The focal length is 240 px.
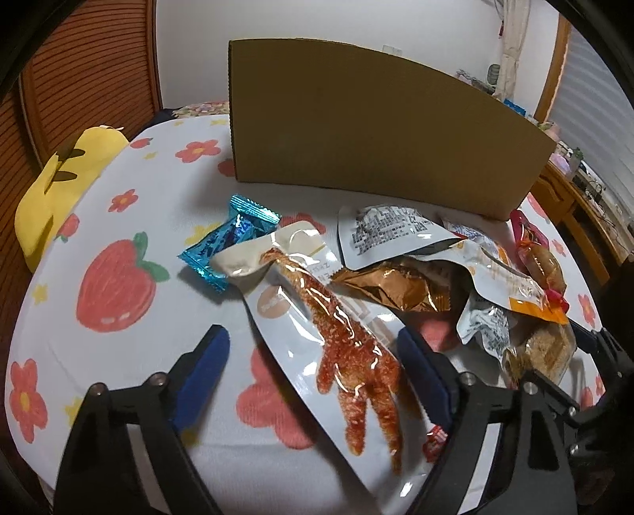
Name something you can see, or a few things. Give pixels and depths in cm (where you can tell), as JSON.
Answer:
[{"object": "blue candy wrapper", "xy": [230, 242], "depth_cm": 13.8}, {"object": "yellow plush toy", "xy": [67, 178]}, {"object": "brown foil packet", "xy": [396, 289], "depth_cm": 12.8}, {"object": "cardboard box", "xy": [377, 131], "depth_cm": 15.6}]

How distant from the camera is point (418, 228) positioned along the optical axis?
0.485ft

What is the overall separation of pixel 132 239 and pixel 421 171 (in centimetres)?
23.9

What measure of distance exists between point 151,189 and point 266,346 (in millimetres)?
182

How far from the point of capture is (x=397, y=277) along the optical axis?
5.16 inches

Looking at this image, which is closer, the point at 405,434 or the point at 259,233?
the point at 405,434

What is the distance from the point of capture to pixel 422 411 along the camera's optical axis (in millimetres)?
91

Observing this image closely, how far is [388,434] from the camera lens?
83 millimetres

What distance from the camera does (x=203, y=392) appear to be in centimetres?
7.8

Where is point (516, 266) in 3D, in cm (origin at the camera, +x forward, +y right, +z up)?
(18.0, 20.0, -0.3)

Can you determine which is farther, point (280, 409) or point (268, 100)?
point (268, 100)

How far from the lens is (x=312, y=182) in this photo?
19.8 centimetres

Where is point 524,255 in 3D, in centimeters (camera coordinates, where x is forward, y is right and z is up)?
(17.0, 20.1, 0.7)

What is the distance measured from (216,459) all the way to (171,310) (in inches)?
3.31

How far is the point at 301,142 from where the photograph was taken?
166mm

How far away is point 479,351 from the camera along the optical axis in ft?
0.412

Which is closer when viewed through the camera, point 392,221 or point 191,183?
point 392,221

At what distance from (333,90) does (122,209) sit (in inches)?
7.80
